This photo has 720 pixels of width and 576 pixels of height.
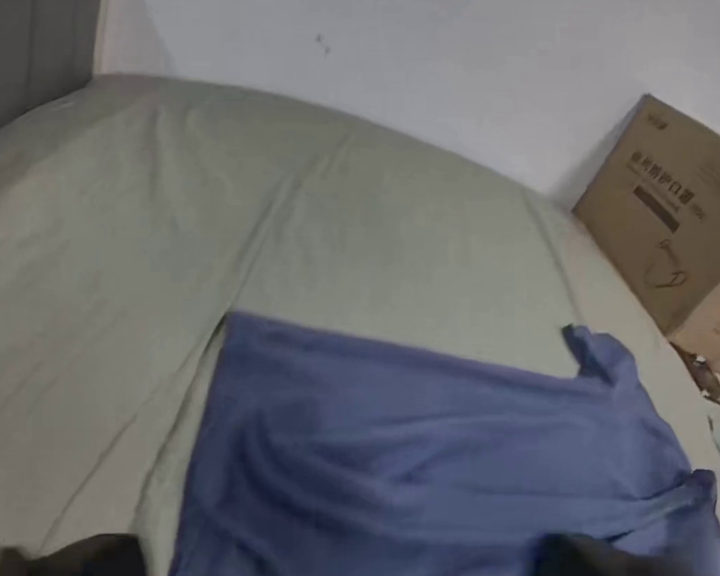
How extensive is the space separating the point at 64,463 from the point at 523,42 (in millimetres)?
1226

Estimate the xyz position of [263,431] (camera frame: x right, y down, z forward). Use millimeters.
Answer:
(-67, 98, 255)

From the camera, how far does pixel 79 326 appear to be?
0.264m

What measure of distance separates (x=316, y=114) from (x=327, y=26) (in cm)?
23.9

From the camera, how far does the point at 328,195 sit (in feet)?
1.861

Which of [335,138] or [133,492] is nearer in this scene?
[133,492]

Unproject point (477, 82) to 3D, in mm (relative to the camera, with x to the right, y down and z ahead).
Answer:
(317, -568, 972)

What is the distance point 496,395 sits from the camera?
0.367 metres

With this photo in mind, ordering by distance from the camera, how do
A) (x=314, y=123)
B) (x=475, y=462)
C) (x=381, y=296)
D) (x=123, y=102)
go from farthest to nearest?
(x=314, y=123)
(x=123, y=102)
(x=381, y=296)
(x=475, y=462)

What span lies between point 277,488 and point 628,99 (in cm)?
136.2

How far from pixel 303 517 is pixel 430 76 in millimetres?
1055

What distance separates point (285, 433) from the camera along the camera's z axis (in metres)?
0.259

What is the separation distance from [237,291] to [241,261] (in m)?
0.046

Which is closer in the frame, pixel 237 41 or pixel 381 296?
pixel 381 296

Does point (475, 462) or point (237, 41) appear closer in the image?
point (475, 462)

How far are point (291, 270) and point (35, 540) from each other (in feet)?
1.068

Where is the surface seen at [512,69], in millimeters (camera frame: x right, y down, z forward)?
(412, -612, 946)

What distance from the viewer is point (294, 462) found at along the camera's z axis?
24.4cm

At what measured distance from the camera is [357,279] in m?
0.431

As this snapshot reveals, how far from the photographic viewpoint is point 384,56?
36.50 inches

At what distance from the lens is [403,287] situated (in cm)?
45.0

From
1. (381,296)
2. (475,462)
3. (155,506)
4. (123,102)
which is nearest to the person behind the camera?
(155,506)

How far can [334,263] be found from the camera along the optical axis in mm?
439
